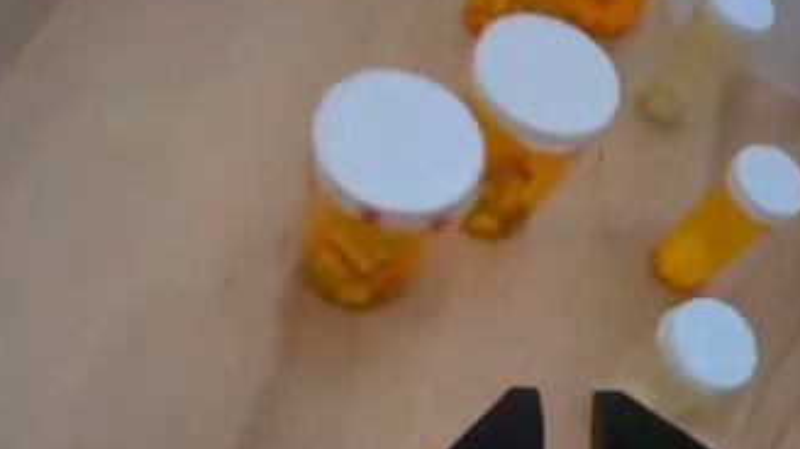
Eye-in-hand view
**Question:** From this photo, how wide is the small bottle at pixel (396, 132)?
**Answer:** about 1.6 inches

